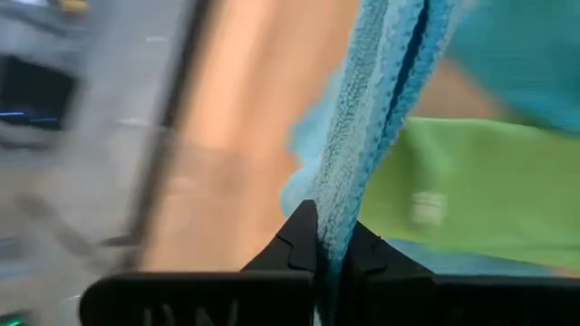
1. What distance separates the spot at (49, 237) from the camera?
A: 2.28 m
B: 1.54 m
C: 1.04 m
A
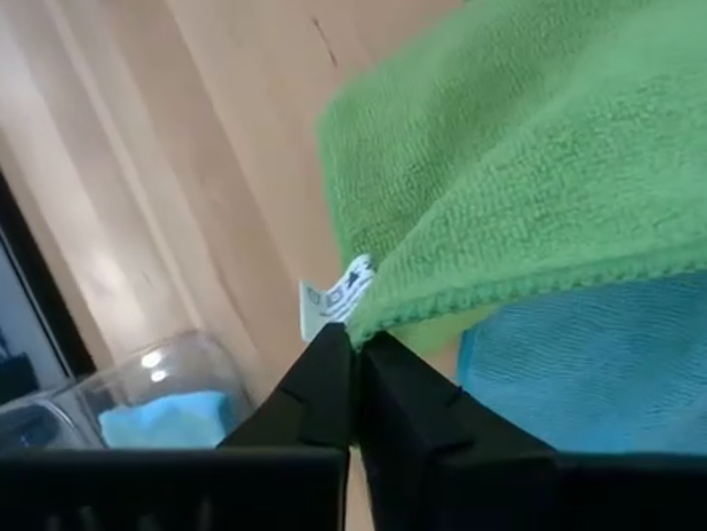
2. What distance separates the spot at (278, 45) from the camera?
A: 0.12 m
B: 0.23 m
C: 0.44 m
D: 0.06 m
B
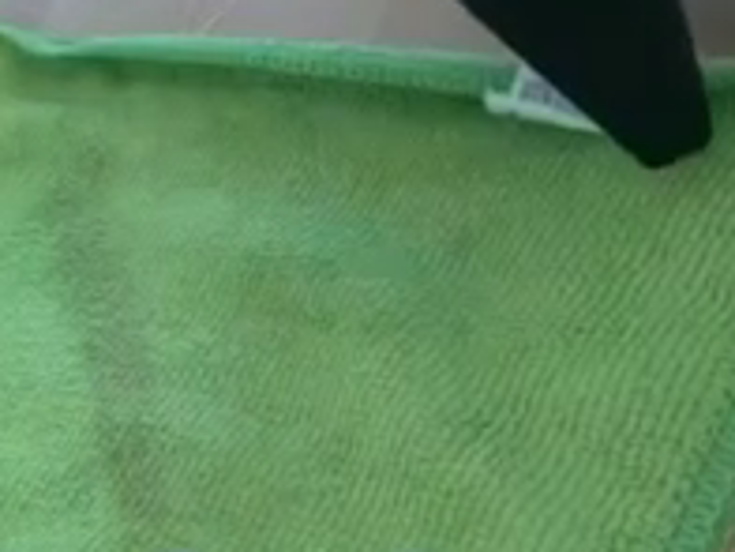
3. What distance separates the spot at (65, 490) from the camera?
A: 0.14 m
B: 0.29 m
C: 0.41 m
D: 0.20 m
D
